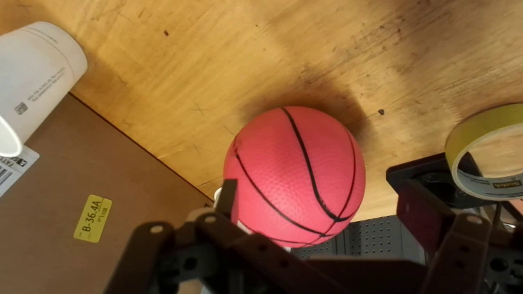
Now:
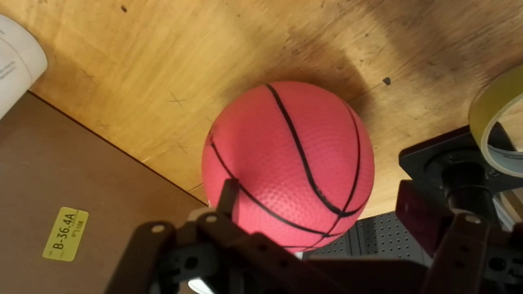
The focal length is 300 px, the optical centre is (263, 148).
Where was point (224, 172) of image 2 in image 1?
[246, 180]
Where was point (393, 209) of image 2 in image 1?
[379, 215]
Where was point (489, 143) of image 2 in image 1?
[460, 168]
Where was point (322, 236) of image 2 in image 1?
[319, 235]
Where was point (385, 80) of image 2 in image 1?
[379, 111]
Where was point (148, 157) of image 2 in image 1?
[165, 154]
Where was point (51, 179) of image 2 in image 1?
[81, 170]
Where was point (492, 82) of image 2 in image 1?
[464, 121]
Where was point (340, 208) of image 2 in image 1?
[336, 215]
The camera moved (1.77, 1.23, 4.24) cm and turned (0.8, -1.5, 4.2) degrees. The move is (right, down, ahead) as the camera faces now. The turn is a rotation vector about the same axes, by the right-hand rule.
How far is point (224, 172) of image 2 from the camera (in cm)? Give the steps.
In image 1: (246, 180)
Lens distortion: small
Without the rotation = (246, 180) rotated by (-0.8, 1.5, -4.2) degrees = (256, 185)
Disparity in x = 256 - 224 = 32 px
Pixels from centre = 256 - 263 = -7 px
Depth = (focal length * move right - pixels from centre * move ahead) / disparity = (300 * 1.77 - (-7) * 4.24) / 32 = (531 - (-29.68)) / 32 = 560.68 / 32 = 17.5 cm
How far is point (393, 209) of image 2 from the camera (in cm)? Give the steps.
In image 1: (379, 215)
Lens distortion: small
Without the rotation = (379, 215) rotated by (-0.8, 1.5, -4.2) degrees = (393, 211)
Disparity in y = 211 - 209 = 2 px, too small to triangulate
Depth ~ 32.0 cm
